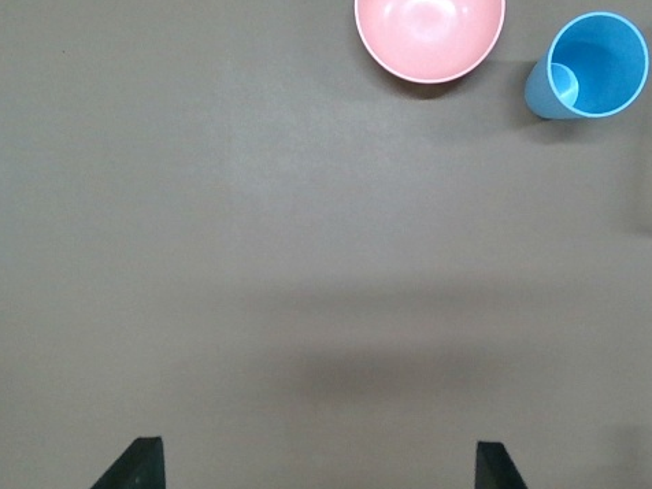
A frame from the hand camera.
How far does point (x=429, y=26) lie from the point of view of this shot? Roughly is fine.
20 inches
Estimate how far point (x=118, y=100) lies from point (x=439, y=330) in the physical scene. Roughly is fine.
16 inches
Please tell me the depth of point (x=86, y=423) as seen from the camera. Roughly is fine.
23 inches
